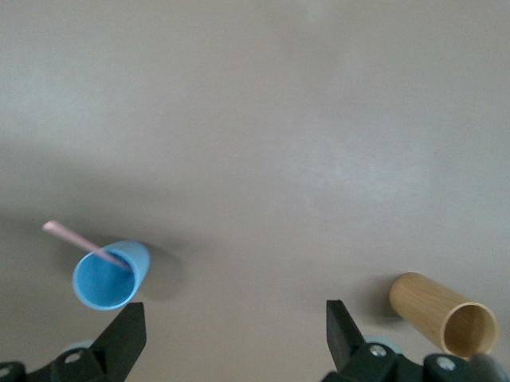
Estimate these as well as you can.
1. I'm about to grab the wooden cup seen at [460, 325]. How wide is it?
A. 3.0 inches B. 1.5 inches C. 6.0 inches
A
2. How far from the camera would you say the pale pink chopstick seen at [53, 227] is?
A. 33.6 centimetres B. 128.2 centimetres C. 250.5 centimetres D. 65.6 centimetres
A
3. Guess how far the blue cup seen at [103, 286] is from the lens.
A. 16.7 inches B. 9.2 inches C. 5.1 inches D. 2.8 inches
A
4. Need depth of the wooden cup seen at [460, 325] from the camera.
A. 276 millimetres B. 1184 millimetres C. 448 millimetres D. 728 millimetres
C
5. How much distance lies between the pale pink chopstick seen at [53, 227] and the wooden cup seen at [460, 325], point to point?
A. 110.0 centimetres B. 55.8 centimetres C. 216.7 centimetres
B
